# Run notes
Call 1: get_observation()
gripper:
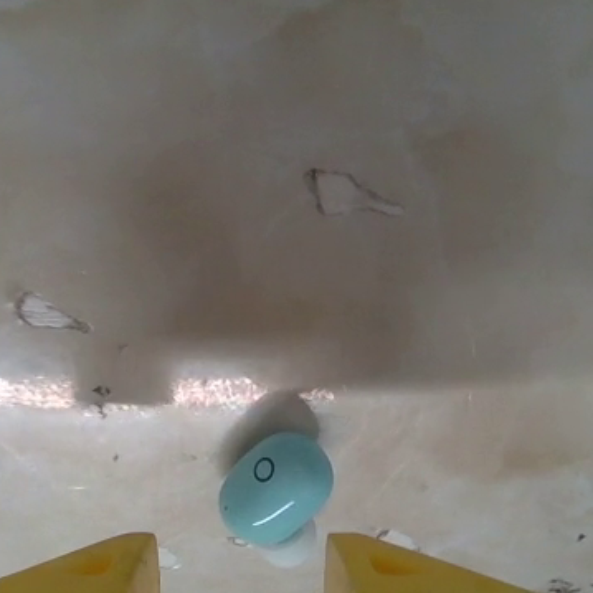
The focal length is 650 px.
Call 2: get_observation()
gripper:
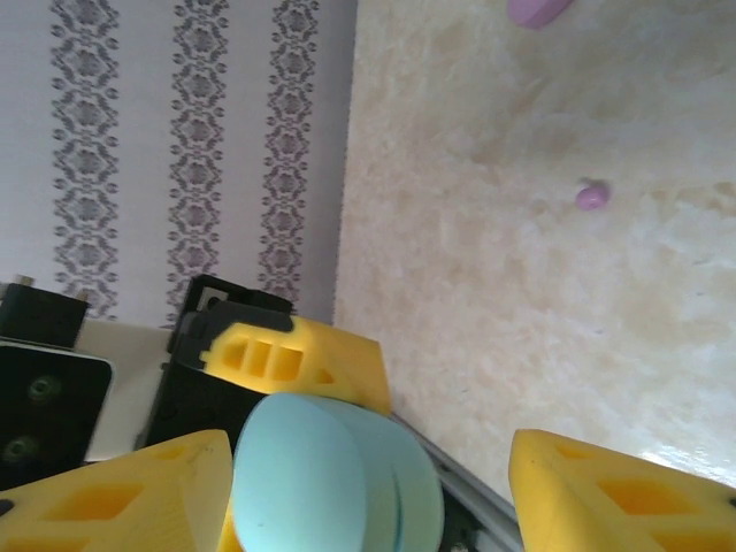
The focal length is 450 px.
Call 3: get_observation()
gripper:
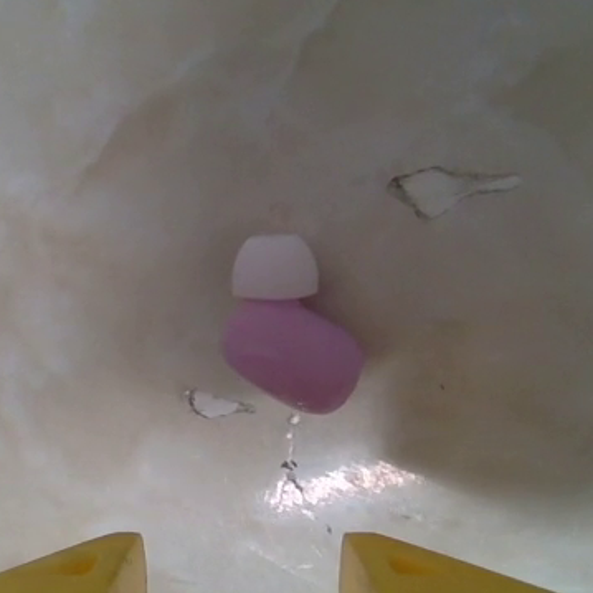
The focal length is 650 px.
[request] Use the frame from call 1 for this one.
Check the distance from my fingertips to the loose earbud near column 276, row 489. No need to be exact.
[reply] 2 cm
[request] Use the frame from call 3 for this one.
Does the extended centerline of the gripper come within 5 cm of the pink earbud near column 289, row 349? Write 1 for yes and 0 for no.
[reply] 1
